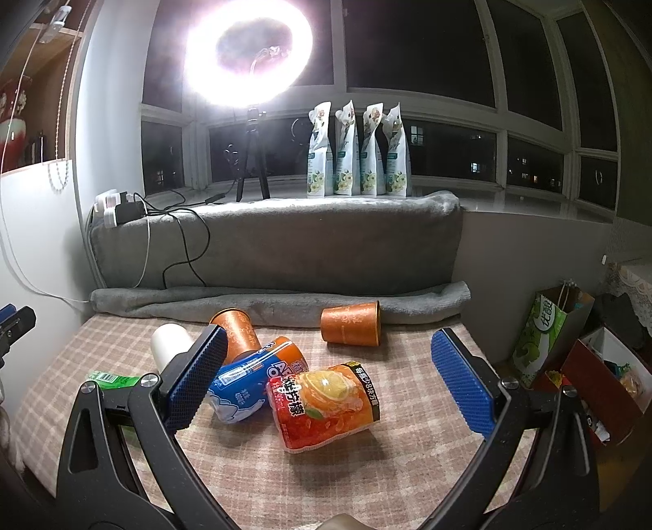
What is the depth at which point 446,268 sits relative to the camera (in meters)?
0.44

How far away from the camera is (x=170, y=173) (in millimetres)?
953

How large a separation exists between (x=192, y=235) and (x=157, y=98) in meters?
0.80

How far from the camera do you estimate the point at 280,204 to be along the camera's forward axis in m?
0.42

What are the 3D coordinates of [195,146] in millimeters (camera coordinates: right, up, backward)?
(-637, 539, -1013)

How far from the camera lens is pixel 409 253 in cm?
43.0

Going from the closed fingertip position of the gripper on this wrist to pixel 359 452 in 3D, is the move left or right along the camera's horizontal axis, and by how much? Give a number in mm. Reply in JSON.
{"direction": "right", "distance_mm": 32}

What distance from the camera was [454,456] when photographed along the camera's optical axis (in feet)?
0.57

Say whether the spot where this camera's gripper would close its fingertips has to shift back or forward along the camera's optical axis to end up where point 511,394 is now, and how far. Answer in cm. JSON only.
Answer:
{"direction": "back", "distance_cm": 7.3}

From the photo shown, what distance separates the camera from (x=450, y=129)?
104.6 cm

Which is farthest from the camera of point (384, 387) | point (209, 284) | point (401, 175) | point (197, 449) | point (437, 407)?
point (401, 175)

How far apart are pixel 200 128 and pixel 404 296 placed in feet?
3.88

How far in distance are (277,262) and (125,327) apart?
14.32 inches

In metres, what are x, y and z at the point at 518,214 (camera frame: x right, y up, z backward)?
(0.391, 0.089, -0.400)

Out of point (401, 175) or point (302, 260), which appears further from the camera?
point (401, 175)

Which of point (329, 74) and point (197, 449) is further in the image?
point (329, 74)

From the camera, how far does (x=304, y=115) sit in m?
1.02

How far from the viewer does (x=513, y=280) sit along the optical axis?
0.45 meters

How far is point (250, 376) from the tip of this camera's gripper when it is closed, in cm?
17.0

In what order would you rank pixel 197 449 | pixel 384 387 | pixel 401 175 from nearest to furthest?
pixel 197 449, pixel 384 387, pixel 401 175

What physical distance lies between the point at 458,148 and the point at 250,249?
118.1 centimetres

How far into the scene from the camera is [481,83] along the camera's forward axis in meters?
0.92

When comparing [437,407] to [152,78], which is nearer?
[437,407]

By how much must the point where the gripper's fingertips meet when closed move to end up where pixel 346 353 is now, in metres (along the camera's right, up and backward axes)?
(0.028, -0.105, -0.225)

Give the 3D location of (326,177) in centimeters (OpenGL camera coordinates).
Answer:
(-0.1, 18.4, -55.0)

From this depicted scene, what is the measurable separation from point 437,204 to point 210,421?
1.580ft

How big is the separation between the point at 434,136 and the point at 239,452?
4.415 feet
